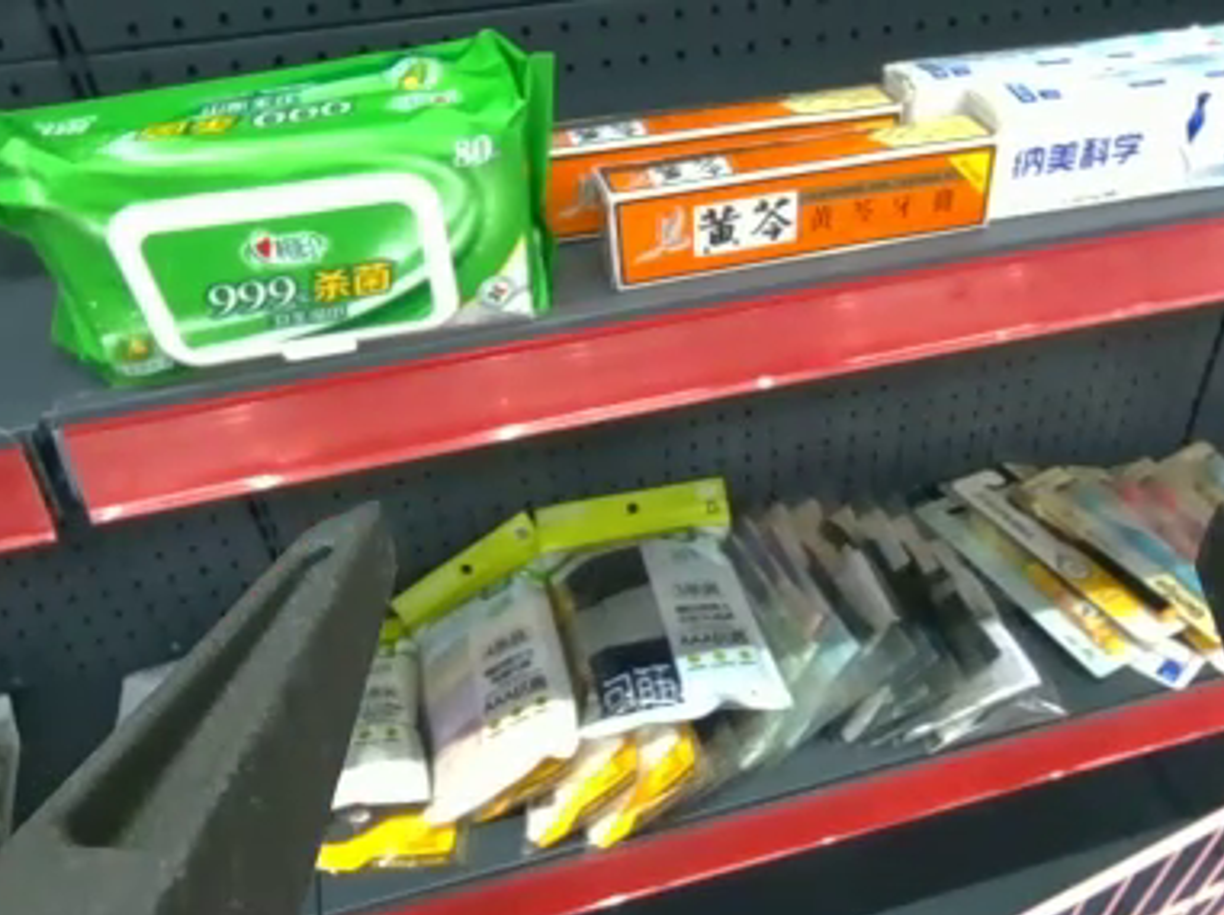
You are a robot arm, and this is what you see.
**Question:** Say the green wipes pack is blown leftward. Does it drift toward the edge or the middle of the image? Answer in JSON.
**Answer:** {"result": "the edge"}

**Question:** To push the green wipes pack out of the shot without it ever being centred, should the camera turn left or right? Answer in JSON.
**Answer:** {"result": "right"}

